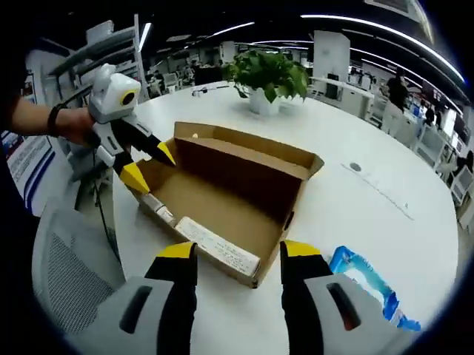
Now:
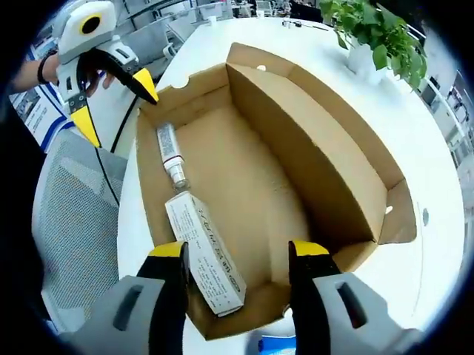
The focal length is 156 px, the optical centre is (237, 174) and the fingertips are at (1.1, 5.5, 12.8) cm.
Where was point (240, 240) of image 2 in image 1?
[233, 237]
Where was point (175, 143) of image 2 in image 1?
[157, 199]
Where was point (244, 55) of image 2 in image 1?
[183, 129]
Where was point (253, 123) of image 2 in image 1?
[204, 175]
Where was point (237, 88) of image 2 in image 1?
[186, 154]
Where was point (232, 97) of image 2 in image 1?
[182, 163]
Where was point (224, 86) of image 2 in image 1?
[175, 156]
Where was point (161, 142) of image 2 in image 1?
[148, 200]
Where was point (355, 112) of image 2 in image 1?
[270, 140]
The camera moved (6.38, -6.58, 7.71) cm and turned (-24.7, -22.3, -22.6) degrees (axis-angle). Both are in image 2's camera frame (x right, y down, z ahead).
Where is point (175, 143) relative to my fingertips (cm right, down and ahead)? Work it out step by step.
Same point in image 1: (157, 199)
Lens distortion: too large to triangulate
Estimated depth ≈ 21.7 cm
Right of the camera ≈ -9.2 cm
Down from the camera ≈ -4.6 cm
Offset = (right, down, depth) - fingertips = (-9.2, -4.6, 21.7) - (1.1, 5.5, 12.8) = (-10.3, -10.1, 8.9) cm
Would closing now pinch that exact spot? no
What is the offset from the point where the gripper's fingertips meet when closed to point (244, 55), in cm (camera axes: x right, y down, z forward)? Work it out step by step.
Same point in image 1: (183, 129)
Lens distortion: too large to triangulate
Estimated depth ≈ 19.8 cm
Right of the camera ≈ 1.0 cm
Down from the camera ≈ -19.4 cm
Offset = (right, down, depth) - fingertips = (1.0, -19.4, 19.8) - (1.1, 5.5, 12.8) = (-0.1, -24.9, 7.0) cm
Would closing now pinch that exact spot? no
